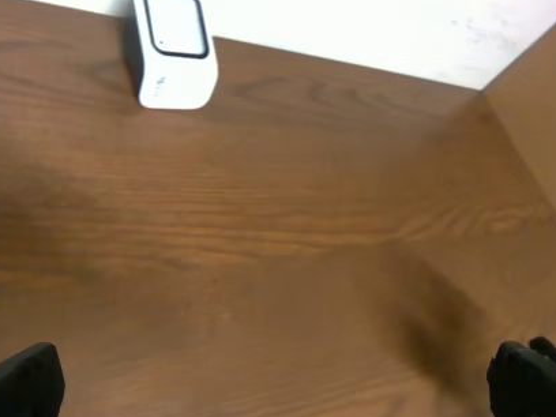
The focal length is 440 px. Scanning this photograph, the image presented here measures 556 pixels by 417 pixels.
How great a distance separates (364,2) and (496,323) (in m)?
0.522

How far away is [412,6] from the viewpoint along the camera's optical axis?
2.383ft

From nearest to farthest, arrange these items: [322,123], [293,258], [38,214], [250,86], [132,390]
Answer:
[132,390], [38,214], [293,258], [250,86], [322,123]

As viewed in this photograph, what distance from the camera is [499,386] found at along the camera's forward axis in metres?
0.090

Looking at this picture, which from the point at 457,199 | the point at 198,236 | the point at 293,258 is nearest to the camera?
the point at 198,236

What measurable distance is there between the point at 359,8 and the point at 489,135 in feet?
1.497

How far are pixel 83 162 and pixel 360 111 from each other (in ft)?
1.527

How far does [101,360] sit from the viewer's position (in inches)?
14.05

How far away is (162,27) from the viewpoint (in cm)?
48.5

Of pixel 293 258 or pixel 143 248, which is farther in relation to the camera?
pixel 293 258

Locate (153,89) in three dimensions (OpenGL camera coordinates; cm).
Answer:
(-13.7, 13.1, -48.6)

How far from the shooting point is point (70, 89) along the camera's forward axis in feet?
1.549

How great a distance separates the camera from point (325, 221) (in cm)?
57.0

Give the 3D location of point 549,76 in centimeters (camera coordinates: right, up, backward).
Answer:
(57.4, 27.8, -93.7)

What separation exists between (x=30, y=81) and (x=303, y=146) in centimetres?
34.0

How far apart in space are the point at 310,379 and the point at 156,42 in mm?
389

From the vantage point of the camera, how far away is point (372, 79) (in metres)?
0.818

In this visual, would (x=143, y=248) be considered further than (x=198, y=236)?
No

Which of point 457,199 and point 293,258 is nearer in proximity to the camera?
point 293,258

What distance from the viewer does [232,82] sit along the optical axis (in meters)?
0.614

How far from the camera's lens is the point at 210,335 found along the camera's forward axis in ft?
1.359

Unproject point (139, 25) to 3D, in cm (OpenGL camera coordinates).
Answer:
(-14.7, 19.4, -46.7)

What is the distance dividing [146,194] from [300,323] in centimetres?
21.2
